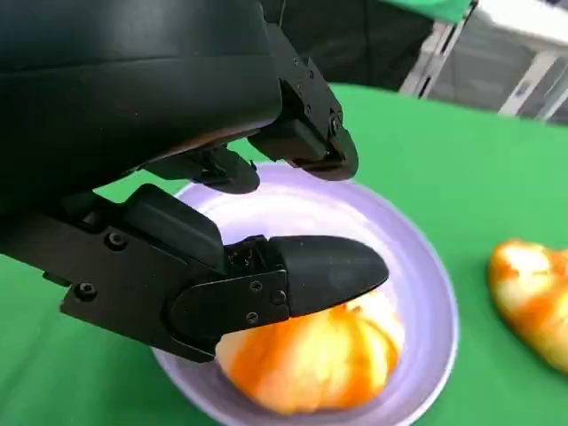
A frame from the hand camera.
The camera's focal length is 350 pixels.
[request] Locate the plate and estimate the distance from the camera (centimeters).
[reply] (430, 266), 24.4 centimetres
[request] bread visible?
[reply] Yep
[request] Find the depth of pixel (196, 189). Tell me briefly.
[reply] Somewhere near 24.4 centimetres.
